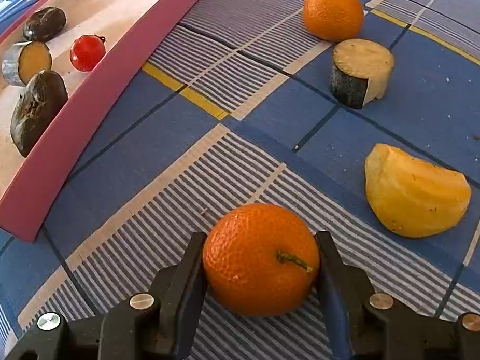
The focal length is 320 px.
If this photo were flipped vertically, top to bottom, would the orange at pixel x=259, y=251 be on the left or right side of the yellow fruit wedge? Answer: left
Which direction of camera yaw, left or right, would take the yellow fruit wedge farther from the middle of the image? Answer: left
